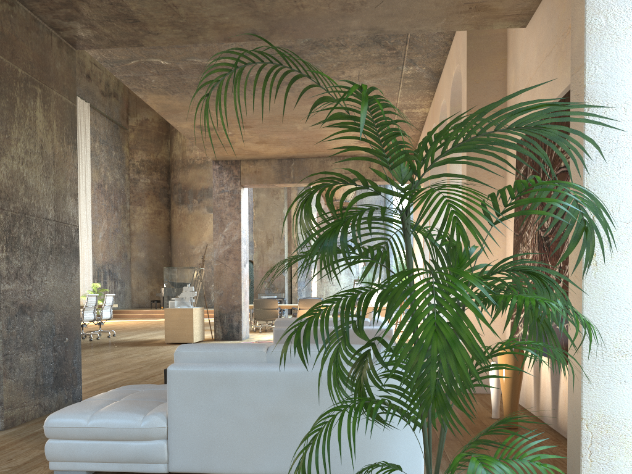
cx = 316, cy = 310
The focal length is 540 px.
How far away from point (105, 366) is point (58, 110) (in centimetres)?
388

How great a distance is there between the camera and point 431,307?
4.70 ft

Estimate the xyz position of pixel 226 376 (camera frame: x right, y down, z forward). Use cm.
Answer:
(-47, 35, 285)

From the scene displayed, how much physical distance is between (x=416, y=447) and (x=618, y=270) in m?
1.27

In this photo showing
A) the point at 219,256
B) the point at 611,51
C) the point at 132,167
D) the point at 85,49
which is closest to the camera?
the point at 611,51

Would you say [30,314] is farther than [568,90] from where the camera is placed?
Yes

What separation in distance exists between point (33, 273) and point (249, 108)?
16.5 ft

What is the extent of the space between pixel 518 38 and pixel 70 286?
15.1ft

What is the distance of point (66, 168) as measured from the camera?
15.9ft

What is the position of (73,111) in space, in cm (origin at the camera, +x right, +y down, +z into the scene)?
(-222, -182, 496)

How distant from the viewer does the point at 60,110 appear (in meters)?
4.76

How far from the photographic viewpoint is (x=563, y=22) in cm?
375

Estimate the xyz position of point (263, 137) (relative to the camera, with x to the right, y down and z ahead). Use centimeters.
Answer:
(-96, -315, 991)

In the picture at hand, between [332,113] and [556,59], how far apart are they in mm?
5090

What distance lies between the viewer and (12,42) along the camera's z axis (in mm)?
4120

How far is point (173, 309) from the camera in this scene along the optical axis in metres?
10.8

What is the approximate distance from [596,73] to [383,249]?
4.05 feet

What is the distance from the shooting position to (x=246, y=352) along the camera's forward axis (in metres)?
2.96

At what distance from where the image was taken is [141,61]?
21.8ft

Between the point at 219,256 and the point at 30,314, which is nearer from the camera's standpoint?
the point at 30,314

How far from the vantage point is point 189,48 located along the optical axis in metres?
6.29

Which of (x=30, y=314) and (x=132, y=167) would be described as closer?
(x=30, y=314)

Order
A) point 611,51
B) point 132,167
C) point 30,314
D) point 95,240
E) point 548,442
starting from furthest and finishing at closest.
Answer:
point 132,167, point 95,240, point 30,314, point 548,442, point 611,51
